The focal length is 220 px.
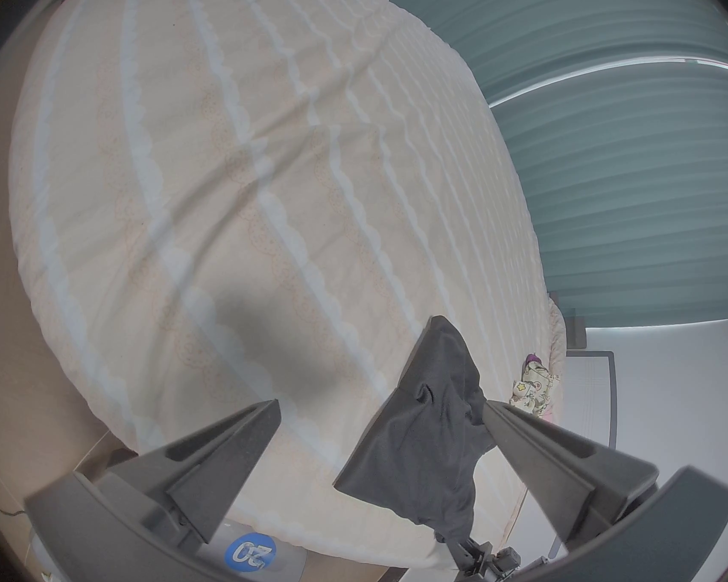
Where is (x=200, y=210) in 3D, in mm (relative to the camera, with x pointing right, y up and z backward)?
(-100, 49, -114)

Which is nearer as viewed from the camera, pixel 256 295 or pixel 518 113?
pixel 256 295

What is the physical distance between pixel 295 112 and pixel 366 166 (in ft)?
0.285

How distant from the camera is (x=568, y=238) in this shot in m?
1.127

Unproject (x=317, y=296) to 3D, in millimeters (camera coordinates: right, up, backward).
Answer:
(-36, -4, -166)

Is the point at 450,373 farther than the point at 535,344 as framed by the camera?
No

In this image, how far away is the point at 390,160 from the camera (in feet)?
0.784

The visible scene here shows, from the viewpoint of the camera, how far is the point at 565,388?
1.004 metres

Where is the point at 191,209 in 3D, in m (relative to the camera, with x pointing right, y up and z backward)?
(-0.105, 0.049, -0.111)

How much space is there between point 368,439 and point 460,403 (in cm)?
13.9

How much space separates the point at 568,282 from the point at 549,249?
1.062ft

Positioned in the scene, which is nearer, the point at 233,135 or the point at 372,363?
the point at 233,135

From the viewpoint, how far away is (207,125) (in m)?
0.117

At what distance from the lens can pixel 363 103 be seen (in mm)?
219

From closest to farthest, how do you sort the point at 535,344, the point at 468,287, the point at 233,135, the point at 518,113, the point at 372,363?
1. the point at 233,135
2. the point at 372,363
3. the point at 468,287
4. the point at 535,344
5. the point at 518,113

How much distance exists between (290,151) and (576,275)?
1.921m

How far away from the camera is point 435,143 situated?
326 mm

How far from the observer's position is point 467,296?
13.05 inches

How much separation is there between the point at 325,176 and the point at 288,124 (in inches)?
2.23

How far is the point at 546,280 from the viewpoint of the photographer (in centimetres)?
139.4

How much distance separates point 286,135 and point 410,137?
20.3 cm

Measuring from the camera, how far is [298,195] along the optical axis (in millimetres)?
161

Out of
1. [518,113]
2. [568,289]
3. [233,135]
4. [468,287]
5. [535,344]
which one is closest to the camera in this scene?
[233,135]
